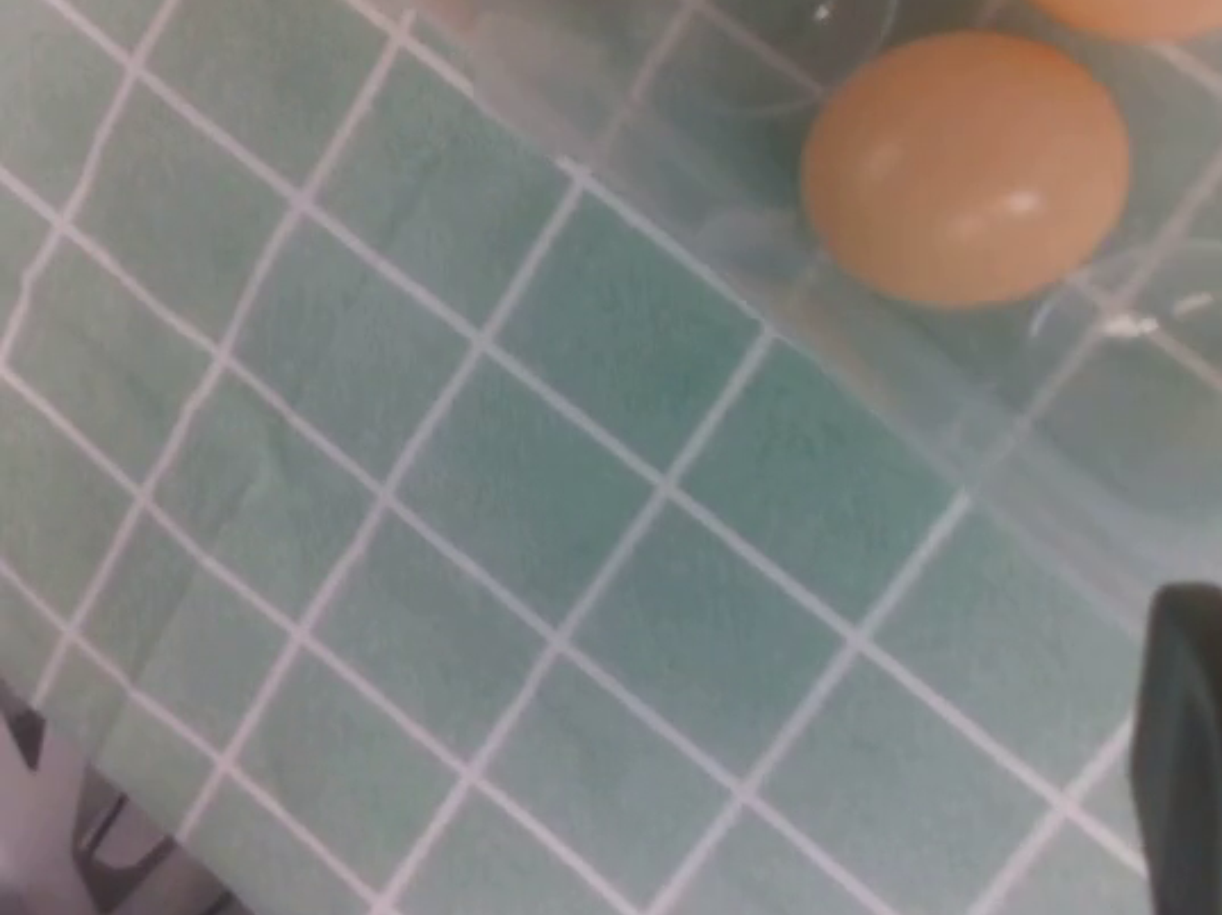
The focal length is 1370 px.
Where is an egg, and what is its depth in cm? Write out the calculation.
Pixel: (968, 160)
Edge pixels: (802, 169), (1129, 169)
Span in pixels = 1129 - 802 = 327 px
True span: about 5.2 cm
Distance = focal length * true span / span in pixels = 1370 * 5.2 / 327 = 21.8 cm
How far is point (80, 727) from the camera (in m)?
0.322
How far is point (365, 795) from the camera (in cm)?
30.3
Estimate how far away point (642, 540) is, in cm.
27.9
